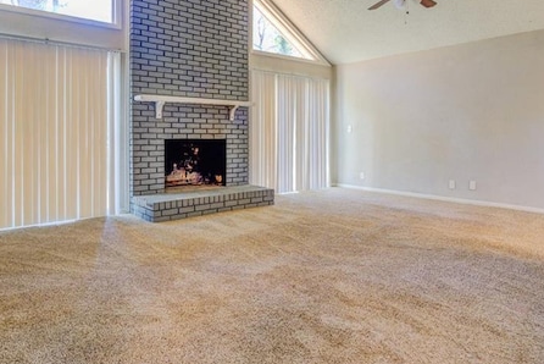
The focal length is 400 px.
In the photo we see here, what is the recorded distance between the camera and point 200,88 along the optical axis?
5935 mm

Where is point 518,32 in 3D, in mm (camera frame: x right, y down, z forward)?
(3426, -2072, 5451)

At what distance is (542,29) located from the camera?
207 inches

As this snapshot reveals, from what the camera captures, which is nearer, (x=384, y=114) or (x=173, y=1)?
(x=173, y=1)

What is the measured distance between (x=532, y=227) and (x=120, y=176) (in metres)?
5.10

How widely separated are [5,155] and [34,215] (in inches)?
28.8

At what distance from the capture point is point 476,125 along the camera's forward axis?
6035 millimetres

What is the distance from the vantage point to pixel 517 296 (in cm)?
262

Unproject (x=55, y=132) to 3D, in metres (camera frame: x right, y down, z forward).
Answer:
(-2.53, -0.58, 4.79)

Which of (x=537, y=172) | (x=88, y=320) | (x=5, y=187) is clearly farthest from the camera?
(x=537, y=172)

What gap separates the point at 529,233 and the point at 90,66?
5.45 m

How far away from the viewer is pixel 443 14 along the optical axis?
559 centimetres

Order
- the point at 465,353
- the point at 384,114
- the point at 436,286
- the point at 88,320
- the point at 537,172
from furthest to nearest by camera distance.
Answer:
the point at 384,114, the point at 537,172, the point at 436,286, the point at 88,320, the point at 465,353

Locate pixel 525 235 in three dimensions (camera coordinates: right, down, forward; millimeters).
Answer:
(2708, 566, 4246)

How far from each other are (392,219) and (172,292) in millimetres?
3168

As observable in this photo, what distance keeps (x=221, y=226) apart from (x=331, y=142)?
13.6 ft

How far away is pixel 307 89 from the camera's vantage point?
7.59 metres

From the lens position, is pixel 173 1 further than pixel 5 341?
Yes

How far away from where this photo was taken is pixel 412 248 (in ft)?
12.2

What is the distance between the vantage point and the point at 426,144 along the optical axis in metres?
6.70

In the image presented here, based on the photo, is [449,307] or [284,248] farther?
[284,248]

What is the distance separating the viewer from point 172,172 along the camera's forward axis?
19.5ft

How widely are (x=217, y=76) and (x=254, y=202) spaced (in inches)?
78.6
